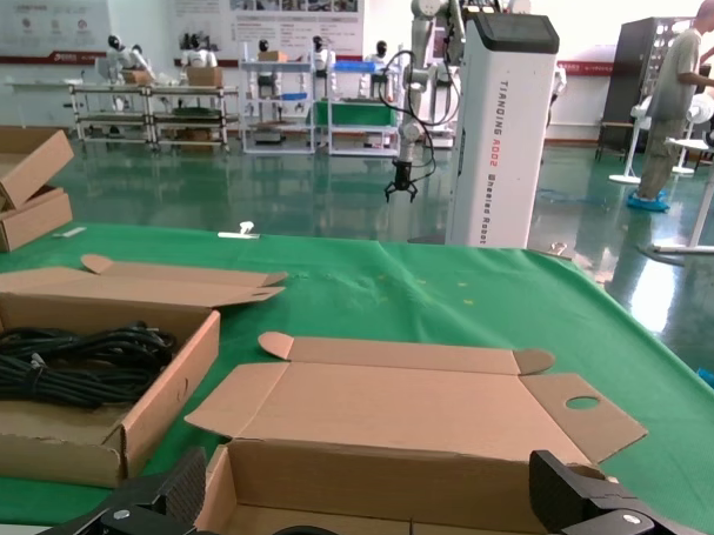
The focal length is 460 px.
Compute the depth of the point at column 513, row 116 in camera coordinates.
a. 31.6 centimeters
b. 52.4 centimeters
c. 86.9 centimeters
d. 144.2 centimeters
d
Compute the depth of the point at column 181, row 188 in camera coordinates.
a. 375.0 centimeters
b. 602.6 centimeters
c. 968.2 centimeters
a
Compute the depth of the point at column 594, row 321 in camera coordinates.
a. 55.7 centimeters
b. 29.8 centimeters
a
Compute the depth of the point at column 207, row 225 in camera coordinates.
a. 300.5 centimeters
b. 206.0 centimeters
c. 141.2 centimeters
a
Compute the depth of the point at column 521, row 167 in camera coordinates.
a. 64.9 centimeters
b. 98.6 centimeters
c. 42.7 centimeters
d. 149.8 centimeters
d
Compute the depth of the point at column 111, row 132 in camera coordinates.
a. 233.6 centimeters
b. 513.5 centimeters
b
